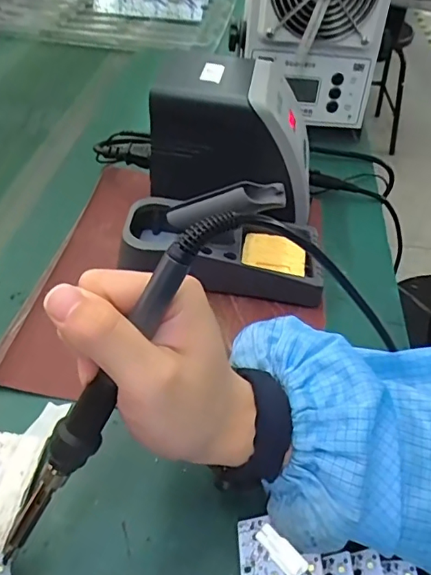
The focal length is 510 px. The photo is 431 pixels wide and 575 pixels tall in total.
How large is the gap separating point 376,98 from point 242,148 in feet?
7.213

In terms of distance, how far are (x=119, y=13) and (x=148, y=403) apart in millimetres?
923

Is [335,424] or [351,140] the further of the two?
[351,140]

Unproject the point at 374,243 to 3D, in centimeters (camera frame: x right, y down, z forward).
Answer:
(15.6, -4.3, 49.5)

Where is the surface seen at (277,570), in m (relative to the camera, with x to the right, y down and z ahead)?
(0.032, 0.146, 0.270)

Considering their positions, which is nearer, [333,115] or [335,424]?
[335,424]

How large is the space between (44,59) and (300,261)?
58.3 cm

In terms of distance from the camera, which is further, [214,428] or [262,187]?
[262,187]

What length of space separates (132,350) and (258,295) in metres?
0.225

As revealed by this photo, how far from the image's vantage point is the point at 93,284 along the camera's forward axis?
9.02 inches

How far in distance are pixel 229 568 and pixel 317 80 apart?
0.509 metres

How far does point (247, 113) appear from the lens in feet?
1.390

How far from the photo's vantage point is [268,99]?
1.385 feet

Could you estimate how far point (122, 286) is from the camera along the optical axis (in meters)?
0.229

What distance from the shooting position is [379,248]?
490 mm

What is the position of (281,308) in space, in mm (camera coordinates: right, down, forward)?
(55, 18, 427)

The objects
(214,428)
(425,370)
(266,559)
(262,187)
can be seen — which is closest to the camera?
(214,428)

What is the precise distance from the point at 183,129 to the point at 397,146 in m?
1.975

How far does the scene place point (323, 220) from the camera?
503mm

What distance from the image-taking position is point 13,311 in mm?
400

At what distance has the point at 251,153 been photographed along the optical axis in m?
0.448

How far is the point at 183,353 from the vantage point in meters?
0.229

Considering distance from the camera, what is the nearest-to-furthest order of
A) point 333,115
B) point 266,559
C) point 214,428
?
point 214,428, point 266,559, point 333,115
